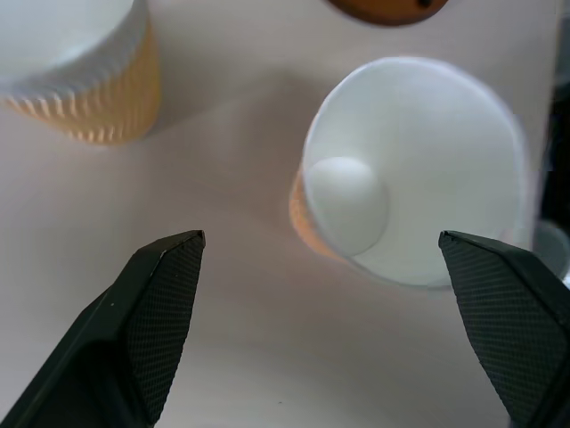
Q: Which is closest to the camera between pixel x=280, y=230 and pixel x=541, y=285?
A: The nearer one is pixel x=541, y=285.
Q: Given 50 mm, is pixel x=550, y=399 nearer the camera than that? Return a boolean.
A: false
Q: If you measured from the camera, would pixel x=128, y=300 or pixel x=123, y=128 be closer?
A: Should be pixel x=128, y=300.
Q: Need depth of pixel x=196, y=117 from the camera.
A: Looks like 193 mm.
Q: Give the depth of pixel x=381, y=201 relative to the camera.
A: It's 199 mm away.
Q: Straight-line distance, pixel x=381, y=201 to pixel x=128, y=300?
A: 161 mm or so.
